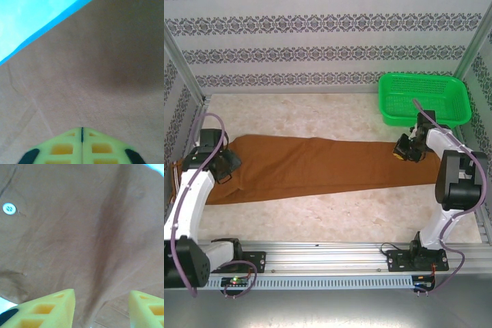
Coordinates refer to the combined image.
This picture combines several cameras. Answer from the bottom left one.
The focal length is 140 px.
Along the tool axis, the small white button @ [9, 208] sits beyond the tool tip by 14.5 cm.
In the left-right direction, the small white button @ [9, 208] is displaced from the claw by 14.7 cm left.
